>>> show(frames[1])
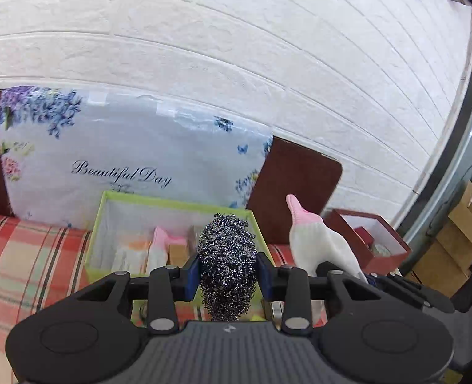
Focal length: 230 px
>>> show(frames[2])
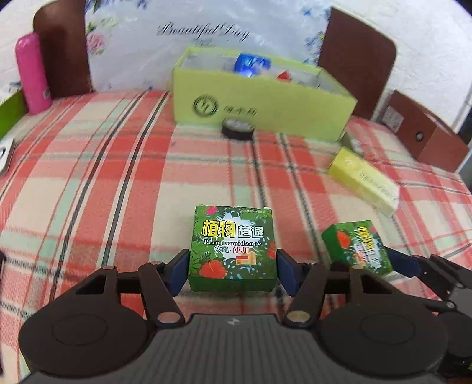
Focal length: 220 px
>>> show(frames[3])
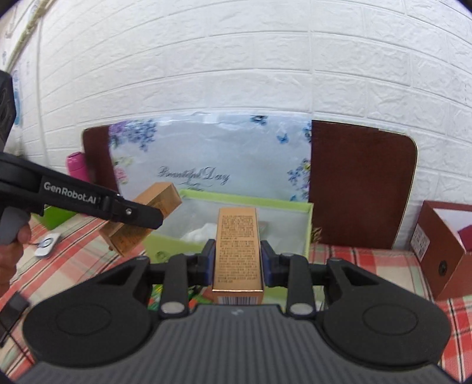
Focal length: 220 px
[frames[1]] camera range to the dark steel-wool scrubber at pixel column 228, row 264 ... 12.4 cm
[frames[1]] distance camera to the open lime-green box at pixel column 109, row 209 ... 35.3 cm
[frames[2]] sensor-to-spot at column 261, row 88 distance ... 26.8 cm
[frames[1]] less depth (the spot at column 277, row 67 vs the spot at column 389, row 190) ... the spot at column 277, row 67
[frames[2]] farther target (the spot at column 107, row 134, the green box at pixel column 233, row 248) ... the spot at column 107, row 134
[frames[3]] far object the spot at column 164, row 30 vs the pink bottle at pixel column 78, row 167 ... the pink bottle at pixel column 78, row 167
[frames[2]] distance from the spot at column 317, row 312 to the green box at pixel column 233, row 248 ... 8.9 cm
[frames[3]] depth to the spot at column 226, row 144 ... 40.5 cm
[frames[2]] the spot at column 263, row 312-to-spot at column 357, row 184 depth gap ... 10.4 cm
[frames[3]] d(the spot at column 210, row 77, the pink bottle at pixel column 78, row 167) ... 44.9 cm
